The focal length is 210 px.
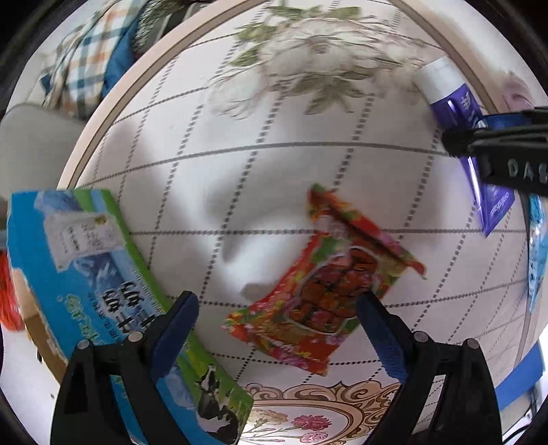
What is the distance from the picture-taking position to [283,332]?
0.436 feet

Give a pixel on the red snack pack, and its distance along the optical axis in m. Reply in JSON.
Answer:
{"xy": [325, 284], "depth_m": 0.123}

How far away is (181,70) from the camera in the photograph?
4.39 inches

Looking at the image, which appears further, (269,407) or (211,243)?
(269,407)

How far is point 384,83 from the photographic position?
3.70 inches

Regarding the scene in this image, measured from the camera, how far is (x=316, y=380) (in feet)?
0.456

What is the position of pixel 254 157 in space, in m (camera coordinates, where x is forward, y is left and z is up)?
(0.116, 0.012, 0.043)

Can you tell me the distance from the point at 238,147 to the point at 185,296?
8.9 centimetres

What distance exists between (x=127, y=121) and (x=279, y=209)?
151 mm

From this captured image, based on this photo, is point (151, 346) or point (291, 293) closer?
point (151, 346)

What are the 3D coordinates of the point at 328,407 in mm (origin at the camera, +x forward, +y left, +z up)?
(147, -51, -171)

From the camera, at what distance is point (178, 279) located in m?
0.139

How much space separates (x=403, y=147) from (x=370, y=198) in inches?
1.53

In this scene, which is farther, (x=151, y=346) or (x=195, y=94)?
(x=195, y=94)

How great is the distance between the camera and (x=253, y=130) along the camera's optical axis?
0.371 ft

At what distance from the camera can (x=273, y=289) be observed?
0.423 feet

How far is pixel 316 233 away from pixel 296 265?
0.89 inches

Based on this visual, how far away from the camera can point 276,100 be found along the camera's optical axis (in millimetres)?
108

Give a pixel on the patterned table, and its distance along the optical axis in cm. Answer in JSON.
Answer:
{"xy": [240, 171], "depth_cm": 11.9}
